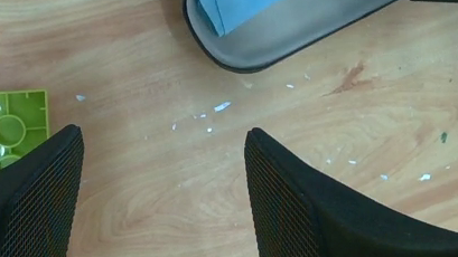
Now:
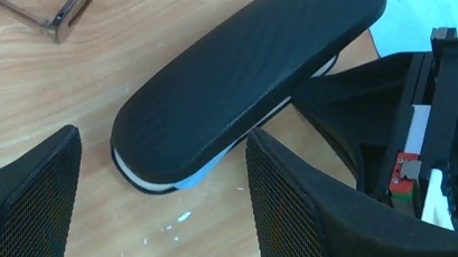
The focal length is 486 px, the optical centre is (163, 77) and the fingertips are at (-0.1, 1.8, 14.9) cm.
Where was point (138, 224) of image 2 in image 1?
[168, 106]
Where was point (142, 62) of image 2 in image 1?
out of view
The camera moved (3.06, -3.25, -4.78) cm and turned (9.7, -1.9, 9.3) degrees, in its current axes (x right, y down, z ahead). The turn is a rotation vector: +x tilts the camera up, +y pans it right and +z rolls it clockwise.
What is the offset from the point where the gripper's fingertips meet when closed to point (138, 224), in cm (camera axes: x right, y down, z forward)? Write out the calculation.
In image 1: (168, 106)
Lens distortion: small
With the camera's turn undone = (168, 106) rotated by (-9.7, 1.9, -9.3) degrees = (196, 187)
Parallax in x = 196 - 138 = 58 px
Pixels from centre = 196 - 163 = 33 px
Depth = (focal length * move right - pixels from centre * move ahead) / parallax = (486 * 3.06 - 33 * (-4.78)) / 58 = (1487.16 - (-157.74)) / 58 = 1644.9 / 58 = 28.4 cm
Right of the camera = (x - centre x) * depth / focal length = (138 - 163) * 28.4 / 486 = -1.5 cm
Down from the camera = (y - centre y) * depth / focal length = (224 - 77) * 28.4 / 486 = 8.6 cm
Offset = (right, down, depth) - fingertips = (-1.5, 8.6, 28.4) - (-0.1, 1.8, 14.9) = (-1.4, 6.8, 13.5) cm
Is that point where the fingertips would close? no
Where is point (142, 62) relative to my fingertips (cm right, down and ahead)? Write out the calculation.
In image 1: out of view, so can't triangulate
Estimated depth: about 30.1 cm
Right of the camera = (x - centre x) * depth / focal length = (142 - 163) * 30.1 / 486 = -1.3 cm
Down from the camera = (y - centre y) * depth / focal length = (62 - 77) * 30.1 / 486 = -0.9 cm
Offset = (right, down, depth) - fingertips = (-1.3, -0.9, 30.1) - (-0.1, 1.8, 14.9) = (-1.2, -2.7, 15.2) cm
Is that point where the fingertips would close? no
